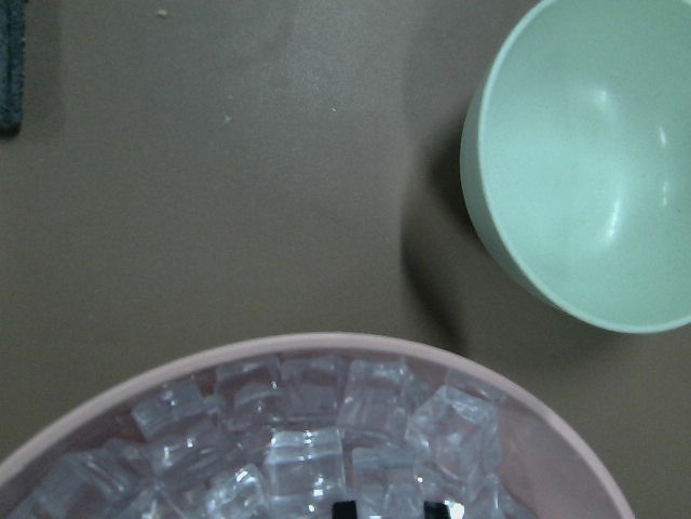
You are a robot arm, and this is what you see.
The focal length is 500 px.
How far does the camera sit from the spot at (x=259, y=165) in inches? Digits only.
8.5
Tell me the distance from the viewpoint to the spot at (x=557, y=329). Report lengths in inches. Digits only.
9.6
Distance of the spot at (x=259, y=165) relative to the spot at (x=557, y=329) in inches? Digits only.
6.4
